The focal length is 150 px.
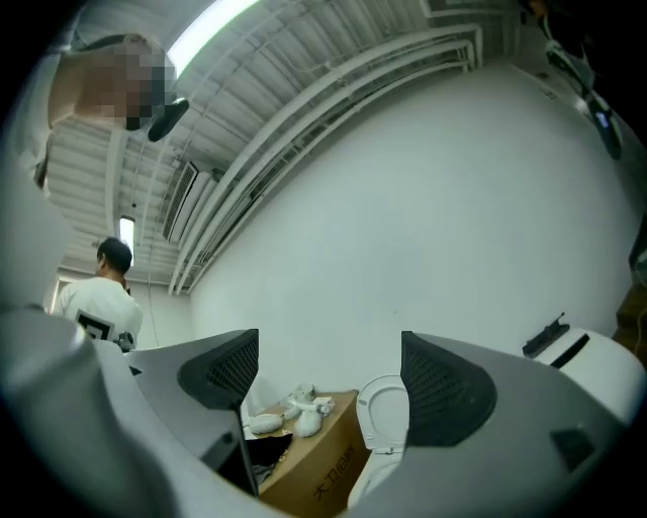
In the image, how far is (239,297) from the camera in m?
1.562

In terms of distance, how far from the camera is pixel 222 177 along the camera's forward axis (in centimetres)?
118.3

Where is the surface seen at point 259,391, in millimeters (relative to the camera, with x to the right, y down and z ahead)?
(-661, 1321, 1169)

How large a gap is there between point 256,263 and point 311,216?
774mm

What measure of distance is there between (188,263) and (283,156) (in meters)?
2.117

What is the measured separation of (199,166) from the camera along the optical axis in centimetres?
108.5

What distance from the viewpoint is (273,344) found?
117.5 centimetres

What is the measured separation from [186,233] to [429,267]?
8.347 ft

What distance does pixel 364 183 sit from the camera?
1.011m

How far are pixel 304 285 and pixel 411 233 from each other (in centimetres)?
79.7

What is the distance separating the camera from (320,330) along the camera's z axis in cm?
97.5

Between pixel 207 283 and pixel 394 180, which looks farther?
pixel 207 283

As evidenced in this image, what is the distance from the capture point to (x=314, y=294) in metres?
1.053

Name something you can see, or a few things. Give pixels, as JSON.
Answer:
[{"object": "toilet", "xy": [380, 424]}]

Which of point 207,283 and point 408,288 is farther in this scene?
point 207,283

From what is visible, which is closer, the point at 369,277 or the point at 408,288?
the point at 408,288

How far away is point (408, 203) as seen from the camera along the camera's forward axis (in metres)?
0.826

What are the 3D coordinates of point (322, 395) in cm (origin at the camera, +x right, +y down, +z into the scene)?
(-1.8, 90.7, 81.6)
